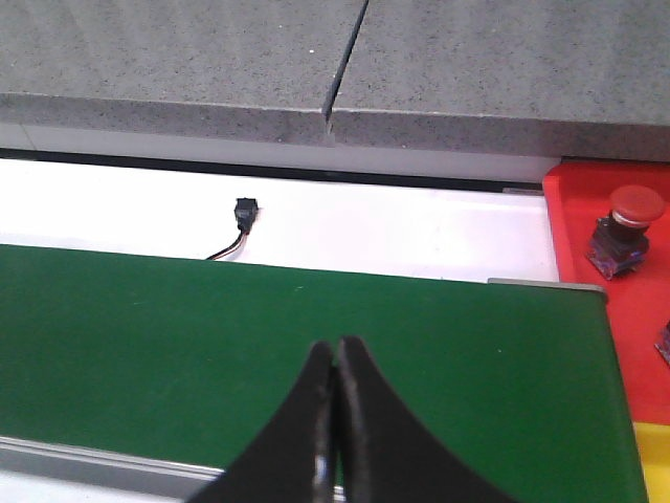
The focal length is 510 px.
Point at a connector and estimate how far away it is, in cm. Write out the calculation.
Position in the image: (247, 206)
Endpoints: (241, 232), (248, 198)
Span in the image = √((248 - 241)² + (232 - 198)²) = 35 px
True span ≈ 3.6 cm
Distance from the camera = focal length × true span / span in the image = 510 × 3.6 / 35 = 52.5 cm
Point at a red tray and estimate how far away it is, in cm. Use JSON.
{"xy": [578, 188], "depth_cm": 49.4}
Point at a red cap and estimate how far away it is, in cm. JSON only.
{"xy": [639, 204], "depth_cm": 39.0}
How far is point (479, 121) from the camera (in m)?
0.46
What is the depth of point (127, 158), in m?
0.60
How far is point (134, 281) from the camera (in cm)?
38.4
